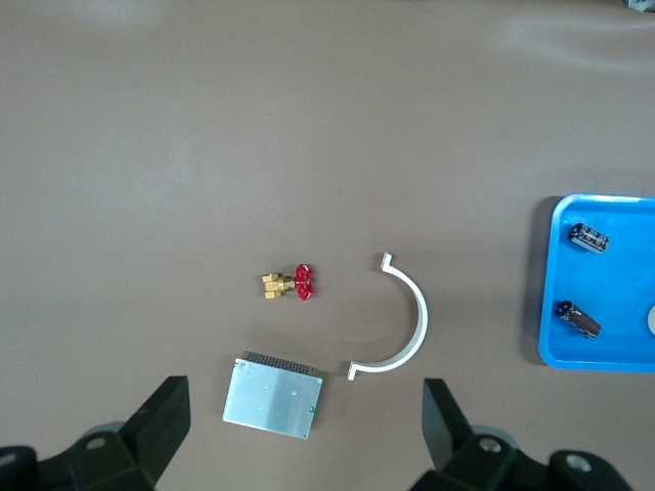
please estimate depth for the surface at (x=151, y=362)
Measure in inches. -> 24.1in.
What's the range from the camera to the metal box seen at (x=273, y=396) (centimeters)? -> 58.0cm.
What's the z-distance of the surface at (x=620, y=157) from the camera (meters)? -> 0.598m.
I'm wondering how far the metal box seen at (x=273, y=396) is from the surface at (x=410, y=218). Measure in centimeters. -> 33.3cm.
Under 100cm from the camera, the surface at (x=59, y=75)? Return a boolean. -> True
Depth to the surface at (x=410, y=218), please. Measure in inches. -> 23.6in.
